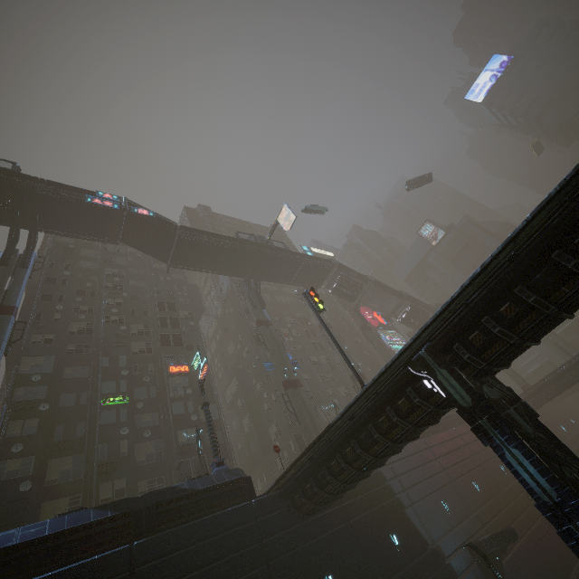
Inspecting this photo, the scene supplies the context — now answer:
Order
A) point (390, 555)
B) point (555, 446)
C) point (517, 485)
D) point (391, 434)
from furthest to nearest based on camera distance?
point (517, 485) > point (390, 555) > point (391, 434) > point (555, 446)

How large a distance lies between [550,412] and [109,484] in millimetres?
59005

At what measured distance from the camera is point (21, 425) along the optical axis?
877 inches

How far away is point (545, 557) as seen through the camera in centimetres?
2292

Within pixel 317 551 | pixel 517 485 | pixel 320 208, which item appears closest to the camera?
pixel 317 551

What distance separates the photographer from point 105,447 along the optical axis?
23688 mm

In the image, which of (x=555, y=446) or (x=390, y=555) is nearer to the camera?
(x=555, y=446)

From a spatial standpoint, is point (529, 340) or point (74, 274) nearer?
point (529, 340)

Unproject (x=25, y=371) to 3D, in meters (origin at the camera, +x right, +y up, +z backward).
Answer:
(-23.07, -7.16, -25.33)

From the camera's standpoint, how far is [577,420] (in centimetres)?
4800

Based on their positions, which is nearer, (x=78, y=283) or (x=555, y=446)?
(x=555, y=446)

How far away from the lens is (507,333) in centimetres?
927

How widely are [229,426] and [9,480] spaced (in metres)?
27.3

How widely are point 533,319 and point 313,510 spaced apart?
1486 centimetres

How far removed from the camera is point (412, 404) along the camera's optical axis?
38.3 ft

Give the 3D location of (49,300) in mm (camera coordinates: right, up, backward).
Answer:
(-26304, -1238, -31703)

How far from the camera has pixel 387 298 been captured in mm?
50469

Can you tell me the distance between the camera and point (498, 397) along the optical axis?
38.7 feet

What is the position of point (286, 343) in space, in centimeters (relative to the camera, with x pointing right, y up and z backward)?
(-50, -847, -4553)

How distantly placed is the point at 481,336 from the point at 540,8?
118528 millimetres

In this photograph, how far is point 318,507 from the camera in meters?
15.8

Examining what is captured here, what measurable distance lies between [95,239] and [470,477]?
1764 inches

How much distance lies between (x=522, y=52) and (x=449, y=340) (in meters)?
86.9
